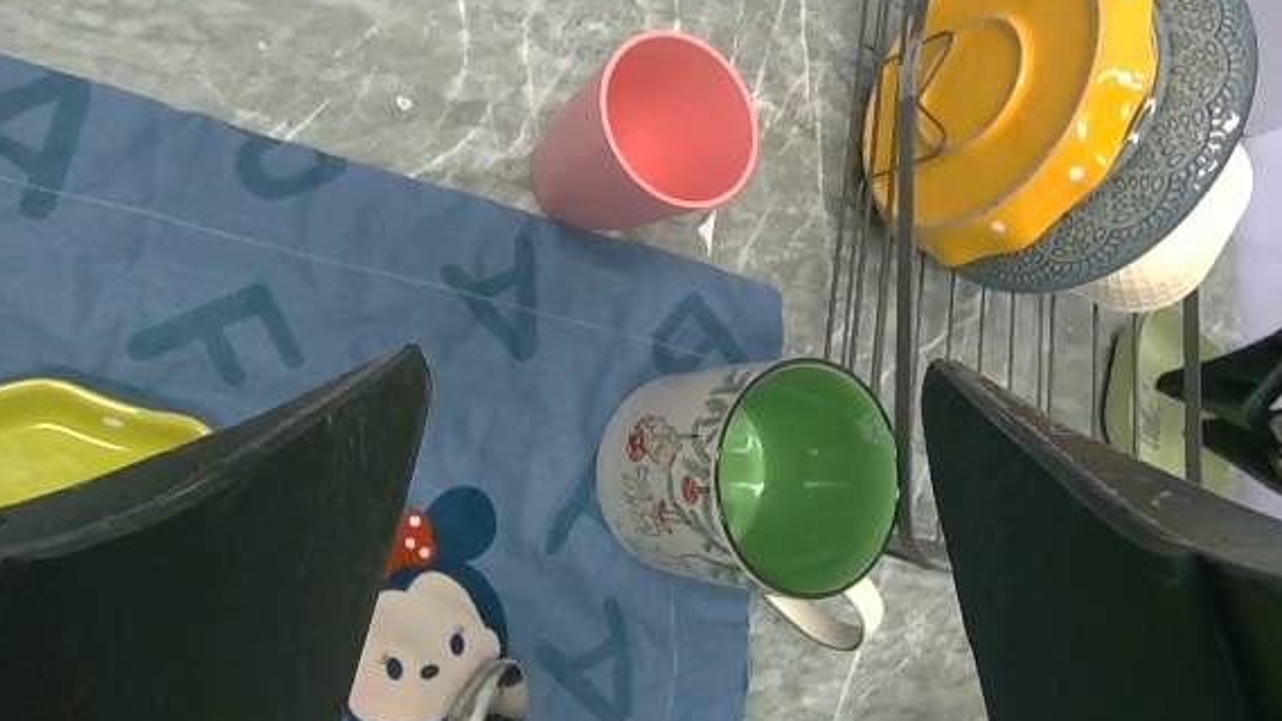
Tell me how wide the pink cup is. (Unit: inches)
2.9 inches

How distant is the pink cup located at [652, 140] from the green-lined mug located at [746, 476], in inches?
7.1 inches

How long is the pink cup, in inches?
4.2 inches

